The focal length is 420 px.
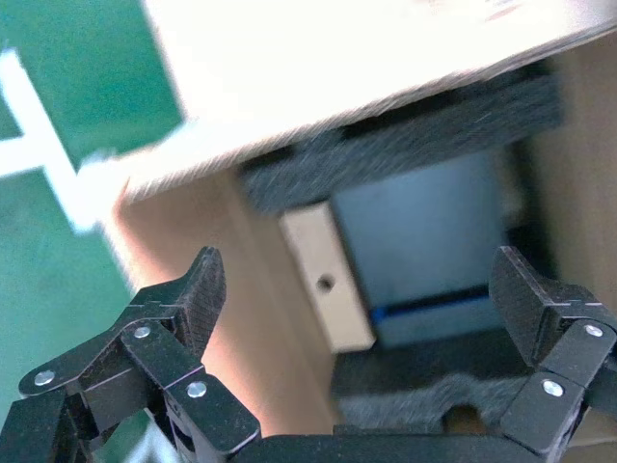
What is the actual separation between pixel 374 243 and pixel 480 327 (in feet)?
0.473

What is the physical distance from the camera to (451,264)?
17.63 inches

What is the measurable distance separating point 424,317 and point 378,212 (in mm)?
126

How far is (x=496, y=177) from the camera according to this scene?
0.398 metres

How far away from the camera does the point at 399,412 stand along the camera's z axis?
41.9 centimetres

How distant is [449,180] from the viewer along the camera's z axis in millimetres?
411

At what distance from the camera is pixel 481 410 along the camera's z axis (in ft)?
1.310

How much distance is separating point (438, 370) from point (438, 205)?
0.544 feet

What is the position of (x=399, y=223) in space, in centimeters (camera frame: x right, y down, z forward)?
(9.7, -0.9, 44.1)

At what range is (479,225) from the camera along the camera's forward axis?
1.392 ft

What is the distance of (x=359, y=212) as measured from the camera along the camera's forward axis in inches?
17.56

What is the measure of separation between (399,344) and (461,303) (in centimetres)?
8.3

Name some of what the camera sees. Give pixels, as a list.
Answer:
- small box (330, 288)

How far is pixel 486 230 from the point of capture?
0.425m

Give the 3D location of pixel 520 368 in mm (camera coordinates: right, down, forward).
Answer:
(196, 128, 378)
